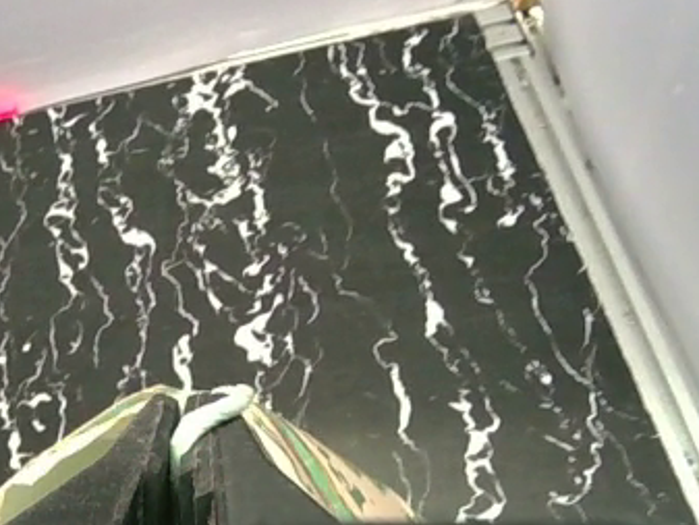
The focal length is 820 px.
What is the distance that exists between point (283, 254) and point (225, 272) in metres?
0.05

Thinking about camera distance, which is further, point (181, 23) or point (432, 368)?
point (181, 23)

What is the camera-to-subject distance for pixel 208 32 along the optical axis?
738mm

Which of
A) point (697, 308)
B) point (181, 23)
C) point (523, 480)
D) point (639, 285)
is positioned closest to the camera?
point (523, 480)

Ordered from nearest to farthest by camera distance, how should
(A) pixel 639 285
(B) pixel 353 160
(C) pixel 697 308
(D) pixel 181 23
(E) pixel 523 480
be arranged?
(E) pixel 523 480 → (C) pixel 697 308 → (A) pixel 639 285 → (B) pixel 353 160 → (D) pixel 181 23

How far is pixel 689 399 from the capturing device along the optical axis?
0.54 m

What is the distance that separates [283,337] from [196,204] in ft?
0.48

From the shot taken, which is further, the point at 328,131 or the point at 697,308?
the point at 328,131

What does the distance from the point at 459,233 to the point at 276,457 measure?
0.52m

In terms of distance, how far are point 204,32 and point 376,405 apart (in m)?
0.39

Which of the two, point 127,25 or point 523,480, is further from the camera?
point 127,25

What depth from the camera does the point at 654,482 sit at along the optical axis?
50.0cm

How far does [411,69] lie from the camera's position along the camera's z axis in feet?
2.36

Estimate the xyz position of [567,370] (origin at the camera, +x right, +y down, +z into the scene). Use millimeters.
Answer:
(138, 70, 545)

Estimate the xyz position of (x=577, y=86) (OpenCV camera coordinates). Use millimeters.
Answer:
(183, -142, 708)

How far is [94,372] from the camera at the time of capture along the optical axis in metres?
0.56

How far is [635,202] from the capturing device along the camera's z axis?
24.39 inches

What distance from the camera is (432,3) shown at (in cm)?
76.3

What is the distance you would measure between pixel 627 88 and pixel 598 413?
236mm

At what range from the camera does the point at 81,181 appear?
67.2 centimetres

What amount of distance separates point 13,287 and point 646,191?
471mm

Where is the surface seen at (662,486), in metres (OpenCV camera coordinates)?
(0.181, 0.132, 0.498)

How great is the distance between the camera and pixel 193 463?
0.386 feet
